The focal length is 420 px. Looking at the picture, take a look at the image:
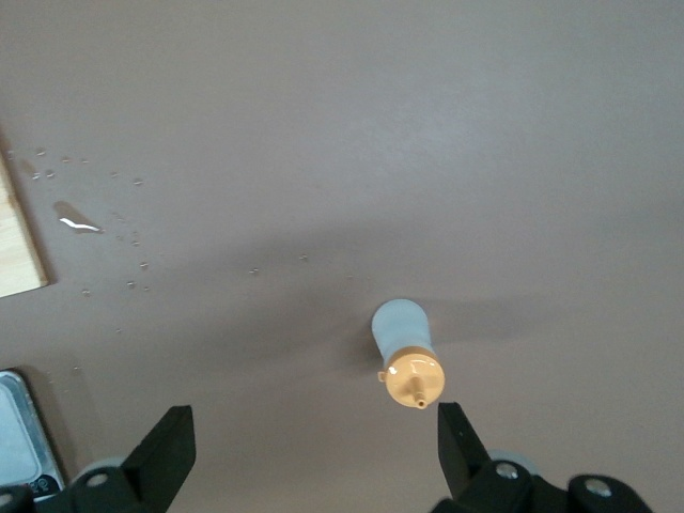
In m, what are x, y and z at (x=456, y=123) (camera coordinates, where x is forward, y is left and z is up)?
(0.488, -0.133, 0.160)

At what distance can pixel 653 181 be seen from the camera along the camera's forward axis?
0.49 m

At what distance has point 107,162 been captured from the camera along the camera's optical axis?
51.1 centimetres

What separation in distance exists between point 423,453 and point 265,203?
1.300 ft

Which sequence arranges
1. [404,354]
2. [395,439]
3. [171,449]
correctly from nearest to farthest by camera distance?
1. [171,449]
2. [404,354]
3. [395,439]

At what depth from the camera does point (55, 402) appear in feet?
1.87

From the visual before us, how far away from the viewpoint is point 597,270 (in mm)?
512

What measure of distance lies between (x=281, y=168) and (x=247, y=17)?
17.6 cm

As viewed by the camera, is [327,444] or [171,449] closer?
[171,449]

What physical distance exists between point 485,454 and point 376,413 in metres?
0.47

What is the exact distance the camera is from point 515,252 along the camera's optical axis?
512 millimetres

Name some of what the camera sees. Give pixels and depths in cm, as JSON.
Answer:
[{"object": "bottle", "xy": [407, 358], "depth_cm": 37.3}]

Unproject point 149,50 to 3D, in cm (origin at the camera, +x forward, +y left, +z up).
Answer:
(48.6, 23.2, 24.6)

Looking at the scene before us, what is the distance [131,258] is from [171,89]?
217 mm

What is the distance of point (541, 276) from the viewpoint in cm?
51.5

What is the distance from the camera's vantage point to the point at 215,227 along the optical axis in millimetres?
520

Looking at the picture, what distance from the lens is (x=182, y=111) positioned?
497 mm

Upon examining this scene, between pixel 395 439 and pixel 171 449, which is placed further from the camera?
pixel 395 439
